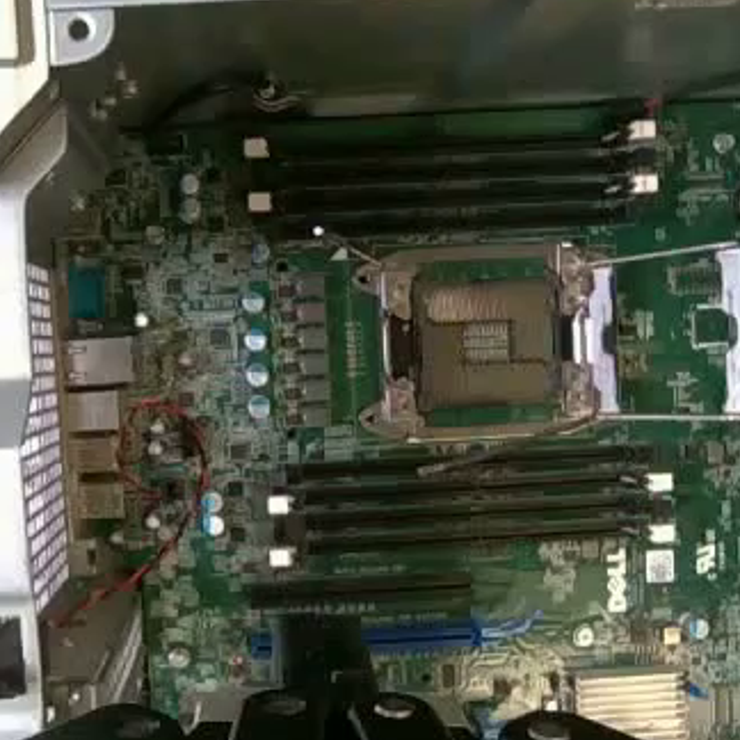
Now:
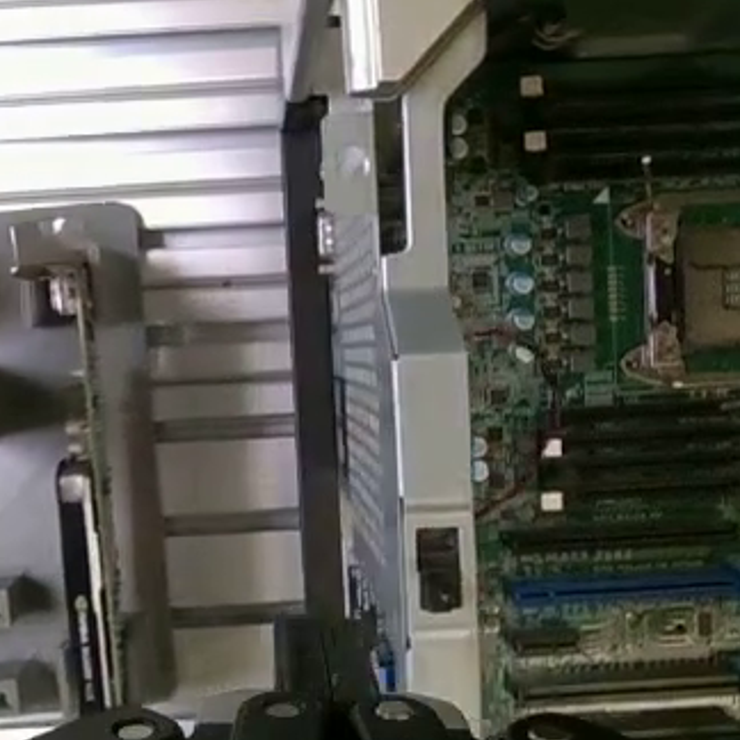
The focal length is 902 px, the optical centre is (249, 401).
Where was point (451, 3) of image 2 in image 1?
[7, 106]
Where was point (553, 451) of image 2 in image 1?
[280, 508]
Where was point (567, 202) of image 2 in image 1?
[305, 259]
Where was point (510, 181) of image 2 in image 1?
[248, 239]
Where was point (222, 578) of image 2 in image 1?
out of view
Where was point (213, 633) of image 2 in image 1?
out of view
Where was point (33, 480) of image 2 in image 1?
out of view
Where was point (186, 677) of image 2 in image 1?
out of view
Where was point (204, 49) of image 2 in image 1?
out of view
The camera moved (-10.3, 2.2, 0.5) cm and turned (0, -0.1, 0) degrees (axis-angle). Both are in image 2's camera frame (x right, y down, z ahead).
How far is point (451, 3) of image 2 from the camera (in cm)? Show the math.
In image 1: (7, 106)
Lens distortion: small
Corrected for the turn = (7, 106) rotated by (0, 0.1, 0) degrees = (9, 106)
Shift in x = 9 - 451 = -442 px
Pixels from centre = 9 - 249 = -240 px
Depth = (focal length * move right - pixels from centre * move ahead) / shift = (902 * (-10.3) - (-240) * 0.5) / (-442) = (-9290.6 - (-120)) / (-442) = -9170.6 / (-442) = 20.7 cm
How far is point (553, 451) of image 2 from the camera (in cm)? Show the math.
In image 1: (280, 508)
Lens distortion: small
Corrected for the turn = (280, 508) rotated by (0, 0.1, 0) degrees = (282, 508)
Shift in x = 282 - 553 = -271 px
Pixels from centre = 282 - 249 = 33 px
Depth = (focal length * move right - pixels from centre * move ahead) / shift = (902 * (-10.3) - 33 * 0.5) / (-271) = (-9290.6 - 16.5) / (-271) = -9307.1 / (-271) = 34.3 cm
